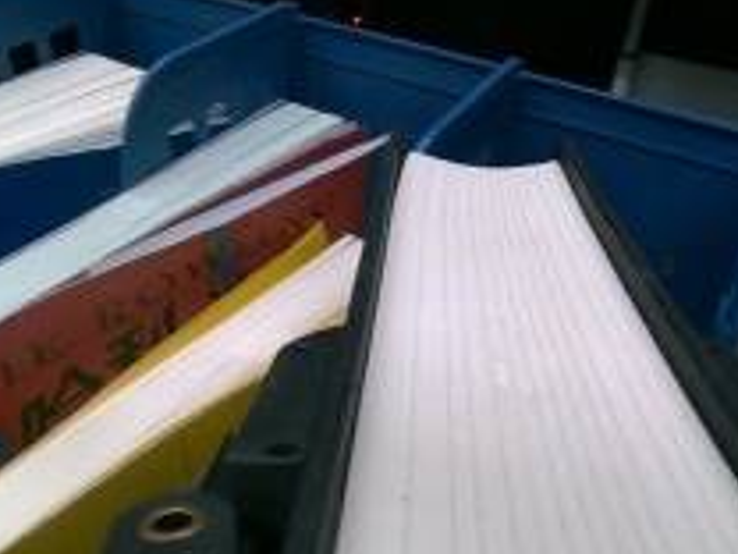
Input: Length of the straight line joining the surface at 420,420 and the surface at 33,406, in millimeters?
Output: Around 140 mm, point to point.
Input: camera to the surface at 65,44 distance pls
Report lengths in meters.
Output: Roughly 0.31 m.
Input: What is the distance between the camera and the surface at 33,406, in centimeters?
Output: Roughly 19 cm from the viewpoint.
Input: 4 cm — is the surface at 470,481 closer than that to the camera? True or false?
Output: false
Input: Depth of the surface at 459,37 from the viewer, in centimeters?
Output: 163 cm or so.
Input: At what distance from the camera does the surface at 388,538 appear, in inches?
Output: Around 3 in.
